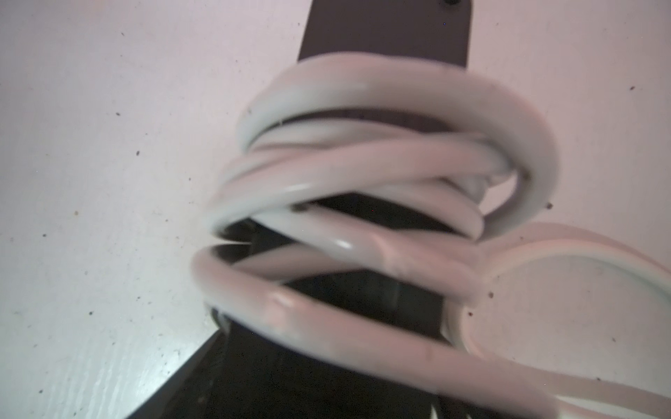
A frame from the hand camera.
| d(the surface at (488,17), the surface at (117,104)) (centimetres) | 19.1 |
| depth reading for the surface at (117,104) (centimetres) | 11.6 |
| the surface at (189,399) camera depth (centimetres) | 6.8 |
| camera depth of the surface at (92,384) (centimetres) | 10.9 |
| the surface at (70,80) depth estimate (centimetres) | 11.6 |
| depth to the surface at (75,255) (centimetres) | 11.2 |
| measured depth of the surface at (596,162) (centimetres) | 11.7 |
| dist the surface at (189,399) to the surface at (70,80) (centimetres) | 14.9 |
